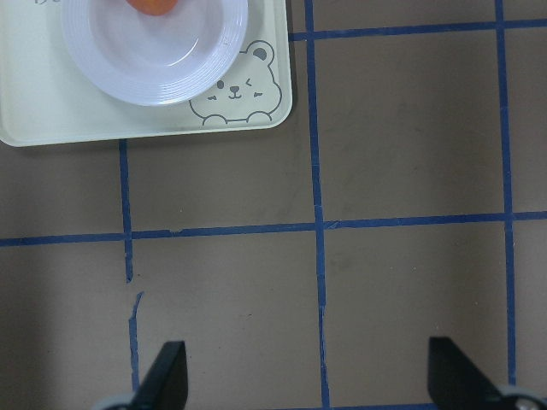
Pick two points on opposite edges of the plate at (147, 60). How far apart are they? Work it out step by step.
Physical size: about 20.6 cm
Opposite edges: (69, 52), (238, 52)
Size in pixels = 238 - 69 = 169 px
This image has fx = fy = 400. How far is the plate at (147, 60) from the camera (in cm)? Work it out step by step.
Distance from the camera = focal length * physical size / size in pixels = 400 * 20.6 / 169 = 48.8 cm
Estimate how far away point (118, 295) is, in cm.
50.5
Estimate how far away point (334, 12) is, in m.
0.496
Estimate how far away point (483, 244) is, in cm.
50.2
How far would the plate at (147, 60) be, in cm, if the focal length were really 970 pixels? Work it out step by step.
Distance from the camera = focal length * physical size / size in pixels = 970 * 20.6 / 169 = 118.2 cm
